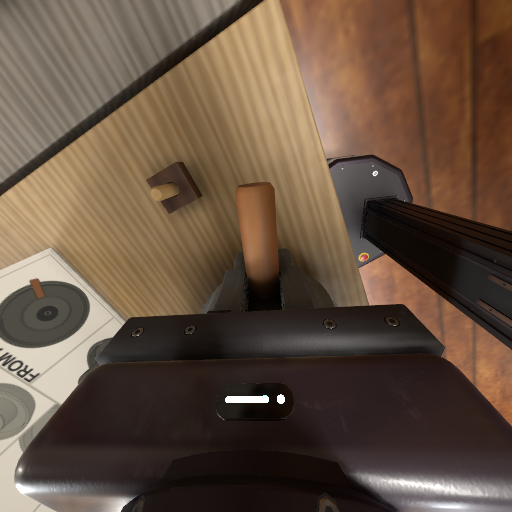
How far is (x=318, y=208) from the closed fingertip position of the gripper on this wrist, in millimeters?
163

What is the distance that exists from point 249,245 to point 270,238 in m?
0.013

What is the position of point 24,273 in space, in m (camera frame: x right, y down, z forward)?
(-0.358, 0.027, 0.296)

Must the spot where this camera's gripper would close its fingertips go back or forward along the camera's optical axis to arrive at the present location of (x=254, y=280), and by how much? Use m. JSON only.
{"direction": "back", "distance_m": 0.043}

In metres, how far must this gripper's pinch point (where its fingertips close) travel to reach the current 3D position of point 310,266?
0.183

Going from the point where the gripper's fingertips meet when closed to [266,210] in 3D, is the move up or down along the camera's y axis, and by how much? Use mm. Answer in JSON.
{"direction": "up", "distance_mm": 28}

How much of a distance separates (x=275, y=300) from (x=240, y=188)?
0.244 ft

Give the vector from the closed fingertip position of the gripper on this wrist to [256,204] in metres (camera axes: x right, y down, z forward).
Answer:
(-0.007, -0.030, -0.066)

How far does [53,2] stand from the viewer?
199mm

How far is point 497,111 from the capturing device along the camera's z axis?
869 mm

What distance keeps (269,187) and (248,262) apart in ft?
0.147

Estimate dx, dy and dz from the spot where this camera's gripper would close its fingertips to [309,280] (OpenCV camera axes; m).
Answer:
(0.039, 0.017, 0.001)

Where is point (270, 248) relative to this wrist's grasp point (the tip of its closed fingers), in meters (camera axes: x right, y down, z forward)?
(0.002, -0.008, -0.052)

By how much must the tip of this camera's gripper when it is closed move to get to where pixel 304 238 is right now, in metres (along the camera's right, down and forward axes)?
(0.070, -0.031, 0.139)

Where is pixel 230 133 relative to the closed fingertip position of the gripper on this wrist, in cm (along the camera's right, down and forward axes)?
(-3.9, -16.0, 8.0)

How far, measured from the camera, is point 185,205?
0.940ft

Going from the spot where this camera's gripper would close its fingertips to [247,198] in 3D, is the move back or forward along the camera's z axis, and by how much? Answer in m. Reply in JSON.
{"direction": "back", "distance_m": 0.066}

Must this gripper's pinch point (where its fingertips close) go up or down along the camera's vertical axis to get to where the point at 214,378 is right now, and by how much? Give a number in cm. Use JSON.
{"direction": "down", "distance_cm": 3.0}

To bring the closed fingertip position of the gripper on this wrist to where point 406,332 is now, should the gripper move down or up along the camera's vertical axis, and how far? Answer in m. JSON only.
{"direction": "down", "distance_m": 0.021}

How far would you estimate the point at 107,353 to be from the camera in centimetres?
6.6
